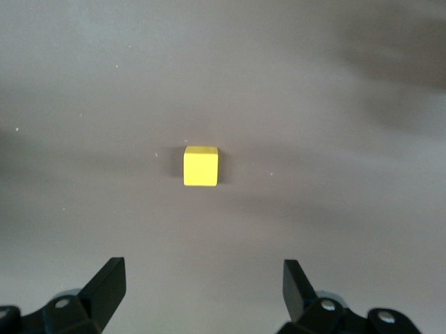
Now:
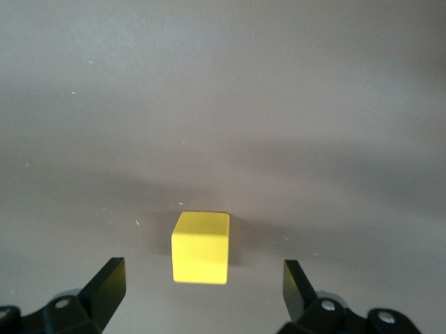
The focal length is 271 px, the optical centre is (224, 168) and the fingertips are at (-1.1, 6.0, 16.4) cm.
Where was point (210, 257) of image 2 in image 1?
[207, 168]
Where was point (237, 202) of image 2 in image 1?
[223, 140]
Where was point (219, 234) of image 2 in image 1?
[213, 153]
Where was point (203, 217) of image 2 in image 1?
[201, 147]
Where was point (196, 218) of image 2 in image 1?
[197, 147]
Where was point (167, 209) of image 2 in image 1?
[176, 145]
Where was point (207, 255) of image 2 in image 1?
[206, 167]
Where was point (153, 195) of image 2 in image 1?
[168, 135]
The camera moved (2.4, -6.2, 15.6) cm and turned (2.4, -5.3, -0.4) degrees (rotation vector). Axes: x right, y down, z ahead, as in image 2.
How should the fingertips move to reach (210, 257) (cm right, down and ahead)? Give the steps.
Same point in image 1: (207, 168)
Lens distortion: small
Without the rotation = (207, 168) rotated by (-2.4, 5.3, 0.4) degrees = (232, 179)
Parallax in y = 179 - 257 = -78 px
Pixels from centre = 179 - 168 = 11 px
Depth = (focal length · move down - pixels from centre · move ahead) / parallax = (271 · (-6.2) - 11 · 15.6) / (-78) = (-1680.2 - 171.6) / (-78) = -1851.8 / (-78) = 23.7 cm
Right of the camera = (x - centre x) · depth / focal length = (210 - 224) · 23.7 / 271 = -1.2 cm
Down from the camera = (y - centre y) · depth / focal length = (257 - 168) · 23.7 / 271 = 7.8 cm
From the fingertips = (right, down, depth) - fingertips = (-1.2, 7.8, 23.7) - (-1.1, 6.0, 16.4) = (-0.1, 1.8, 7.3) cm
Between the fingers? no
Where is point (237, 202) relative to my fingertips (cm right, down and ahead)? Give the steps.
Same point in image 1: (223, 140)
Lens distortion: small
Without the rotation = (223, 140) rotated by (-2.4, 5.3, 0.4) degrees = (248, 151)
Parallax in y = 151 - 202 = -51 px
Pixels from centre = 151 - 168 = -17 px
Depth = (focal length · move down - pixels from centre · move ahead) / parallax = (271 · (-6.2) - (-17) · 15.6) / (-51) = (-1680.2 - (-265.2)) / (-51) = -1415 / (-51) = 27.7 cm
Right of the camera = (x - centre x) · depth / focal length = (237 - 224) · 27.7 / 271 = 1.3 cm
Down from the camera = (y - centre y) · depth / focal length = (202 - 168) · 27.7 / 271 = 3.5 cm
From the fingertips = (right, down, depth) - fingertips = (1.3, 3.5, 27.7) - (-1.1, 6.0, 16.4) = (2.4, -2.5, 11.3) cm
Between the fingers? no
